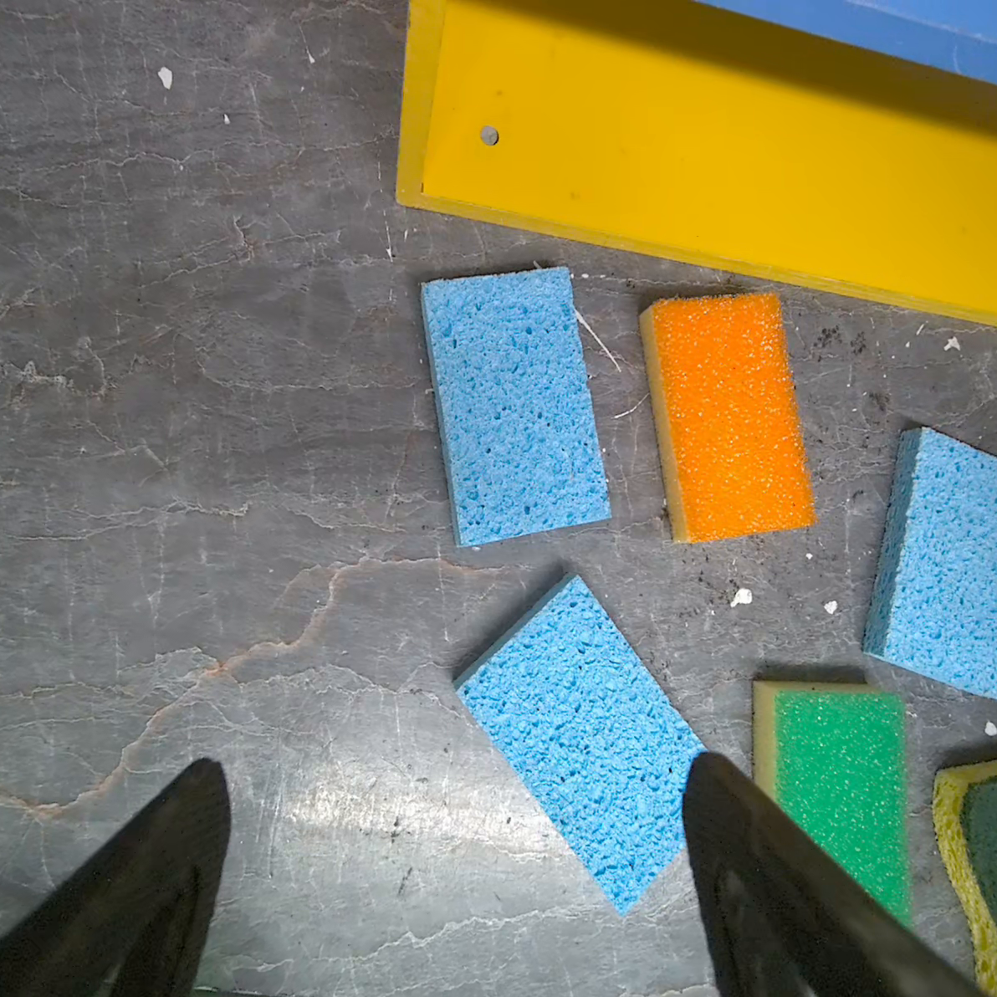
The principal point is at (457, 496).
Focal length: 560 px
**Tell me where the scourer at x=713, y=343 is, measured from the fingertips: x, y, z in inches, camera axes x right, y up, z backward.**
5.1, 4.5, -7.4

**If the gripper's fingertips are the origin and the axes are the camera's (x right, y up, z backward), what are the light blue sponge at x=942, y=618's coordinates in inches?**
10.0, -0.7, -7.8

